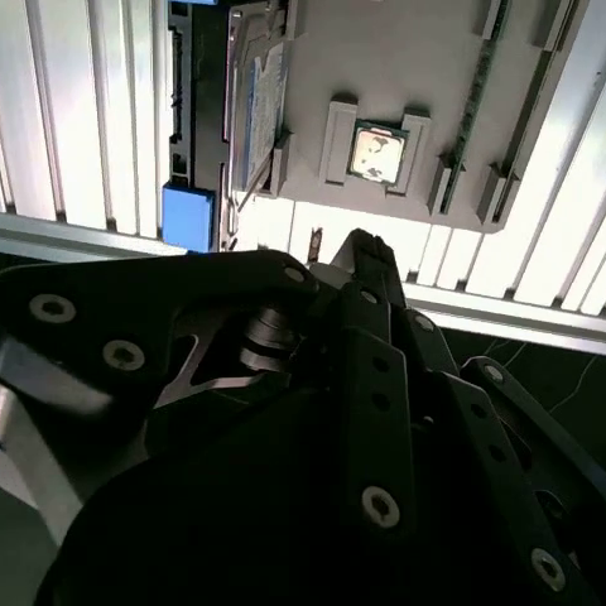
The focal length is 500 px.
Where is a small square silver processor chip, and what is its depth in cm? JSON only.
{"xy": [378, 148], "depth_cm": 32.8}
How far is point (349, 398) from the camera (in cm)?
8.2
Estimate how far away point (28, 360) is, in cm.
6.8
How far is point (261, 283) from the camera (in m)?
0.11
